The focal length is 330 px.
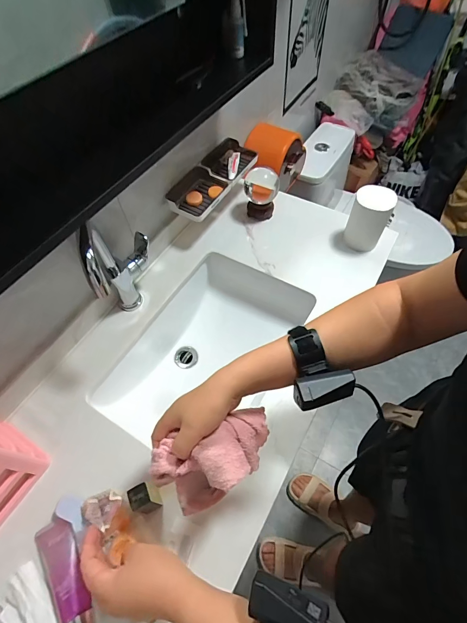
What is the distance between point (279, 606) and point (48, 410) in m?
0.505

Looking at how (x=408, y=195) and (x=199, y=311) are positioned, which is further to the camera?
(x=408, y=195)

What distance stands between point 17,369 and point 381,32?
188.7cm

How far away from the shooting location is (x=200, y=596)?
349mm

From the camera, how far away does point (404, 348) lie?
40.3 centimetres

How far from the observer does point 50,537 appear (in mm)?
495

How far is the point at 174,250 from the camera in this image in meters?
0.791

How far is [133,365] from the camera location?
85.2 cm

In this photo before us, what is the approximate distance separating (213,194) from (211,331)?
0.359m

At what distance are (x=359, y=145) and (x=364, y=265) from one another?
0.889 m

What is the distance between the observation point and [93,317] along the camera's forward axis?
2.294 ft

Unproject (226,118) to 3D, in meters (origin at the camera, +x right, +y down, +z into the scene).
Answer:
(-0.025, -0.719, 1.219)

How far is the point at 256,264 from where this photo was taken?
0.785m

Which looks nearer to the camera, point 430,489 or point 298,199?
point 430,489

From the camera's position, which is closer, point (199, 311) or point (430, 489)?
point (430, 489)

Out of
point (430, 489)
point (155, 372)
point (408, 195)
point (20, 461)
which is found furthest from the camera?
point (408, 195)

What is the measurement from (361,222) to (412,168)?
111.4 cm

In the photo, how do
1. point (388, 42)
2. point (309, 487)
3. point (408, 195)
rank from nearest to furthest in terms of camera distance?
point (309, 487)
point (388, 42)
point (408, 195)

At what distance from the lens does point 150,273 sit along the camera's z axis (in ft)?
2.540

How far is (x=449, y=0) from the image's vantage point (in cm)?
133.5

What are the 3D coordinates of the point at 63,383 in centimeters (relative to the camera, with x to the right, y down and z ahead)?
(-33.1, 14.0, 63.7)

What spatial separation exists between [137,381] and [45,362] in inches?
10.06

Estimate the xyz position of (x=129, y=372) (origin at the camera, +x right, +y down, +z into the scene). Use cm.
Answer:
(-26.9, 15.7, 84.6)
